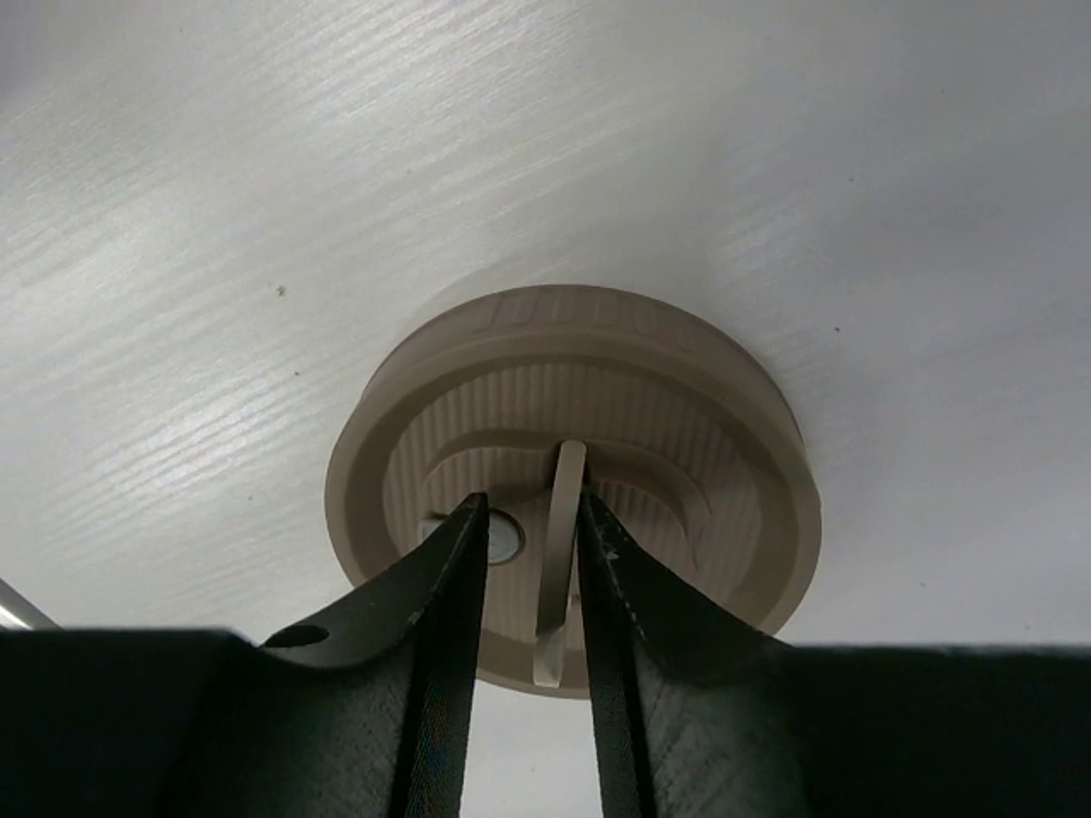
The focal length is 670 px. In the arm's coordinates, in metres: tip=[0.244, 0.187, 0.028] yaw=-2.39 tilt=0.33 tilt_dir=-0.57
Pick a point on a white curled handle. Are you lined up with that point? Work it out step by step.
White curled handle: pixel (573, 452)
Spot straight below the gripper: (529, 498)
Offset right in the picture ~ 0.009 m
Offset up in the picture ~ 0.014 m
Picture right, in the arm's axes = (cos(yaw), sin(yaw)) = (cos(-2.39), sin(-2.39)) = (-0.731, -0.683)
Picture up, in the arm's axes = (-sin(yaw), cos(yaw)) = (0.683, -0.731)
Move = offset right * picture right + offset up * picture up = 0.009 * (-0.731, -0.683) + 0.014 * (0.683, -0.731) = (0.003, -0.016) m
Target = tip + move = (0.244, 0.187) + (0.003, -0.016) = (0.247, 0.171) m
Length of the move = sqrt(0.003**2 + (-0.016)**2) = 0.016 m
Lined up (within 0.02 m)? 0.016 < 0.02, so yes
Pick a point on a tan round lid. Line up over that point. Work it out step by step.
Tan round lid: pixel (517, 374)
Spot straight below the gripper: (529, 498)
Offset right in the picture ~ -0.003 m
Offset up in the picture ~ 0.032 m
Picture right, in the arm's axes = (cos(yaw), sin(yaw)) = (cos(-2.39), sin(-2.39)) = (-0.731, -0.683)
Picture up, in the arm's axes = (-sin(yaw), cos(yaw)) = (0.683, -0.731)
Move = offset right * picture right + offset up * picture up = -0.003 * (-0.731, -0.683) + 0.032 * (0.683, -0.731) = (0.024, -0.021) m
Target = tip + move = (0.244, 0.187) + (0.024, -0.021) = (0.268, 0.166) m
Length of the move = sqrt(0.024**2 + (-0.021)**2) = 0.032 m
Lined up already (within 0.02 m)? 0.032 >= 0.02, so no
